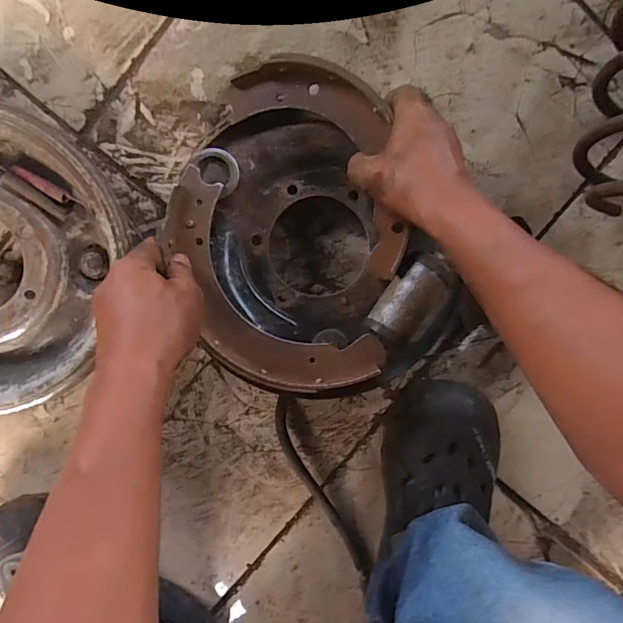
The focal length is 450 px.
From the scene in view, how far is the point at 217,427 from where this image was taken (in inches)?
18.81

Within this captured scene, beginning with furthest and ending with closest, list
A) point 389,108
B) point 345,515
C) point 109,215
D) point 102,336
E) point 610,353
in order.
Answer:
point 345,515
point 109,215
point 389,108
point 102,336
point 610,353

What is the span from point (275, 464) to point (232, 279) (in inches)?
8.35

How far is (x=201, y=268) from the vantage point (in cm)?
38.3

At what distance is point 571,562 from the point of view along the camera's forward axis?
0.53m

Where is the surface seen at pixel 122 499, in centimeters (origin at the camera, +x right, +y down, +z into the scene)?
(-10.3, 10.3, 24.8)

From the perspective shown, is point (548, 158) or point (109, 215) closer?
point (109, 215)

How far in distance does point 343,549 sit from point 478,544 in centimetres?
25.9

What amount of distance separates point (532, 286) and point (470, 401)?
0.666 ft

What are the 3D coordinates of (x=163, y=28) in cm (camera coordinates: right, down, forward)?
(-13.5, -25.6, 41.1)

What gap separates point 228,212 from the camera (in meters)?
0.41

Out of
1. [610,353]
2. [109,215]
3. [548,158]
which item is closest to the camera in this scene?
[610,353]

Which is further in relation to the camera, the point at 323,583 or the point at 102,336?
the point at 323,583

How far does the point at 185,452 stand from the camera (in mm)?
480

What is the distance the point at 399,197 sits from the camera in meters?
0.33

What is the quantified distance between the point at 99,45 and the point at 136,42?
33 mm

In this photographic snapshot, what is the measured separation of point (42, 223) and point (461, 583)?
42.3cm

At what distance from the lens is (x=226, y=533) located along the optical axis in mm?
496

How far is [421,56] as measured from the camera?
0.43 meters

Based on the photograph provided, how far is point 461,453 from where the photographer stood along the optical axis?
43.9cm

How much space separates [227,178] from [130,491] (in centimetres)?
25.1

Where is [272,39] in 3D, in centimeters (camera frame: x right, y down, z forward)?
(-3.6, -25.2, 41.9)

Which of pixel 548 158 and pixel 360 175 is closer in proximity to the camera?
pixel 360 175
